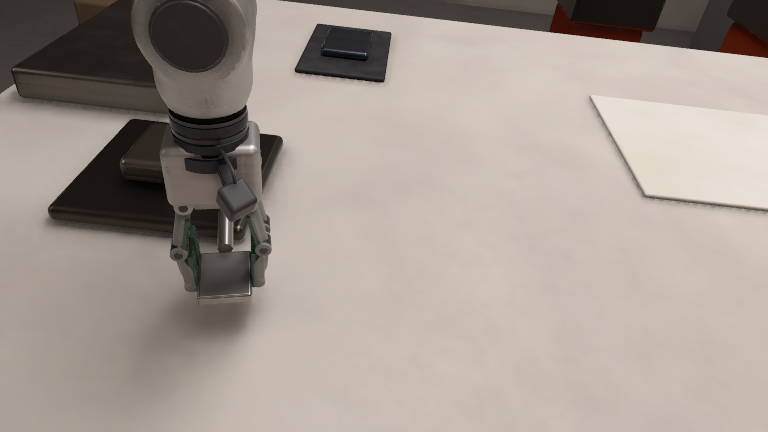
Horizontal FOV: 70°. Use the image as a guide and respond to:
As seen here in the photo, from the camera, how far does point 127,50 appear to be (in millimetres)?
953

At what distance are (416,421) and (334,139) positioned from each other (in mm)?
512

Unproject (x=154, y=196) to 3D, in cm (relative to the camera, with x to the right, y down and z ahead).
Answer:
(-28.9, -2.5, 68.5)

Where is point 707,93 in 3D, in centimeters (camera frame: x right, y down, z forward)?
(71.6, -27.1, 120.4)

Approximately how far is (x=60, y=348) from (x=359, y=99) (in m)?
0.655

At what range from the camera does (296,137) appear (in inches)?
34.65

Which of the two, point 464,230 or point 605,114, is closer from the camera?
point 464,230

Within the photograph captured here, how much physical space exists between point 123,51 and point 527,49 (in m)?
0.891

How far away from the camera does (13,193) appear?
2.293 ft

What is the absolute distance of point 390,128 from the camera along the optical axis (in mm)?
935

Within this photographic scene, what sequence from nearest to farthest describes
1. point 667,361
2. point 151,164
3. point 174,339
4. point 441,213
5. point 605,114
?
point 174,339 < point 667,361 < point 151,164 < point 441,213 < point 605,114

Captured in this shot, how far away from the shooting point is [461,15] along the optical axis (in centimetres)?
431.4

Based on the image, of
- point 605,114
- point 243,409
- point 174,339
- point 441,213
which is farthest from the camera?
point 605,114

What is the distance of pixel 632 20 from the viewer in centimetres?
227.4

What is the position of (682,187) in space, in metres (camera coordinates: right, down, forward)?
(0.470, -0.045, 0.857)

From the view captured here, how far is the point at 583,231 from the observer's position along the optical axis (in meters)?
0.753

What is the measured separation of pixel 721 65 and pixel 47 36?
11.301 ft

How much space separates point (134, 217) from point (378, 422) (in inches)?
15.07

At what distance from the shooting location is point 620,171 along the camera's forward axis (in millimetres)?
894

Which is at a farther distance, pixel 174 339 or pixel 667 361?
pixel 667 361

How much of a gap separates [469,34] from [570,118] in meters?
0.449

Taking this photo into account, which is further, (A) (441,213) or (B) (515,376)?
(A) (441,213)

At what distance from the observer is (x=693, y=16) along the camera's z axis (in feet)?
14.776
